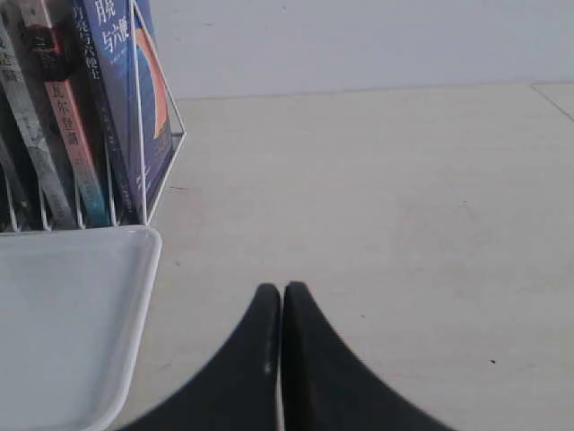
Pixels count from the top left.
**Question:** how much left or right till im lined up with the red-spined book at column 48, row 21
I need it in centimeters. No need to be exact. Just the number. Use signs: + is right.
**Answer:** -16

**Question:** How far in the gripper's pointing direction does the red-spined book lie beyond the fingertips? I need it in centimeters. No need to be exact. Just the number.
**Answer:** 24

**Question:** in gripper-cam coordinates, is the red-spined book an up move or a down move?
**Answer:** up

